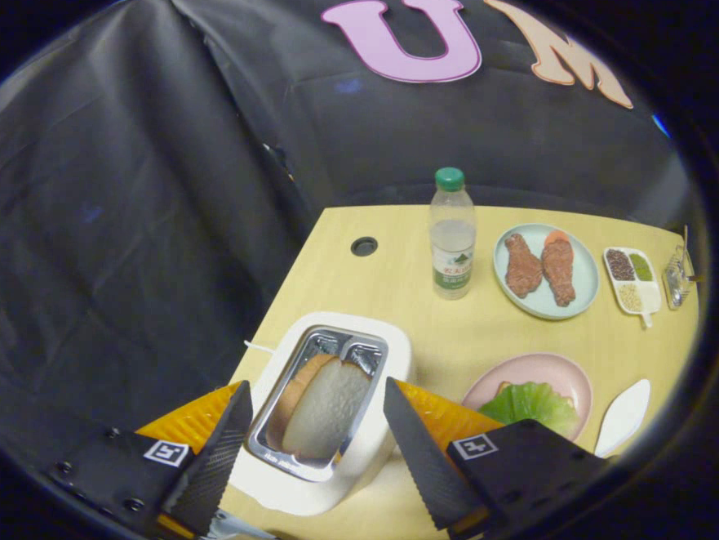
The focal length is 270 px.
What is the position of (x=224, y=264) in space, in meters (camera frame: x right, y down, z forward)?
(-0.316, -0.018, 0.575)

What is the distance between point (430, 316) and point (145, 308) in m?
0.539

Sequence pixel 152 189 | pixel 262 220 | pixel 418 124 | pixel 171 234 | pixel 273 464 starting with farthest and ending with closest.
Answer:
pixel 262 220 → pixel 418 124 → pixel 171 234 → pixel 152 189 → pixel 273 464

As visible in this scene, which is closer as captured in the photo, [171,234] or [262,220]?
[171,234]

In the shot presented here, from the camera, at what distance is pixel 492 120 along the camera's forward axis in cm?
45.4

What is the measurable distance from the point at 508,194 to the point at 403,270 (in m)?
0.406

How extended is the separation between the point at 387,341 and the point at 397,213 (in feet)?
1.518

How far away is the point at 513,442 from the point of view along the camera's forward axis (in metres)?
0.060

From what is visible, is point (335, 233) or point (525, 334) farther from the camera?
point (335, 233)

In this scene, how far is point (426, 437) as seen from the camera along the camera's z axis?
0.261ft

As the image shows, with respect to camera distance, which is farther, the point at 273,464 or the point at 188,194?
the point at 188,194

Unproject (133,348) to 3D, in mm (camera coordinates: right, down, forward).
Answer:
(-457, 184, 380)

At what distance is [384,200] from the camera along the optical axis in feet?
2.394

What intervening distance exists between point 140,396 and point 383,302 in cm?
58.9

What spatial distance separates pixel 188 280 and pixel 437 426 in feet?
1.879

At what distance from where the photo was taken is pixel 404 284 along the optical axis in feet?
1.537

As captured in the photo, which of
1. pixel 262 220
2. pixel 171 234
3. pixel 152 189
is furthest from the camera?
pixel 262 220

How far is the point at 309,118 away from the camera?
1.777 feet

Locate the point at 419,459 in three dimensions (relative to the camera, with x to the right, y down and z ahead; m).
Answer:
(0.027, 0.083, 0.076)

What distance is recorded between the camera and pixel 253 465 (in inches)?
5.88

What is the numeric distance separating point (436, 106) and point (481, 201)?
30.7 centimetres

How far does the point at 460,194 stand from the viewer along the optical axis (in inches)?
10.76

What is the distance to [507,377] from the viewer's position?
0.288 m
